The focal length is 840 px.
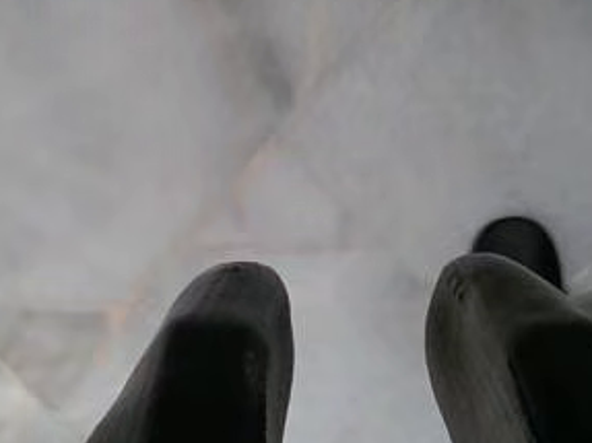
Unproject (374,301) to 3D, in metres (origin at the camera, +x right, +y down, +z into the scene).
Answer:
(0.062, 0.065, 0.666)

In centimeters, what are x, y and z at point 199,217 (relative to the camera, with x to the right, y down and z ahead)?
(-8.1, -0.3, 69.8)

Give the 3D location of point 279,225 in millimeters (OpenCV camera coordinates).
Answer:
(-14, 4, 683)

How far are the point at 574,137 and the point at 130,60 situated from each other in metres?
0.367

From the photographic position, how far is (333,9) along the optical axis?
0.675 meters

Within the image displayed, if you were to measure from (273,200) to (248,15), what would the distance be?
15.4 cm

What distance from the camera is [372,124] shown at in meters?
0.668

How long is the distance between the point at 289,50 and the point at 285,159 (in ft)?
0.292

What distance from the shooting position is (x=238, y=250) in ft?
2.267

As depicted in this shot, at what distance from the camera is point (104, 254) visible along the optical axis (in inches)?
28.20

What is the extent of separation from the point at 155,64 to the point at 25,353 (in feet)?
0.910

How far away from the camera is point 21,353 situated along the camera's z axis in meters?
0.735

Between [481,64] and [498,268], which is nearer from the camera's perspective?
[498,268]

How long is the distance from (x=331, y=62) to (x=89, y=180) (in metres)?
0.229

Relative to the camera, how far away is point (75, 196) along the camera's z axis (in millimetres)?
722

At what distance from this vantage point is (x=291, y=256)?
2.237ft

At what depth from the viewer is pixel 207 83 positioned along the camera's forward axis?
696 millimetres

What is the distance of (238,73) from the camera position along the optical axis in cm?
69.1

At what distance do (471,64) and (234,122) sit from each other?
196 mm
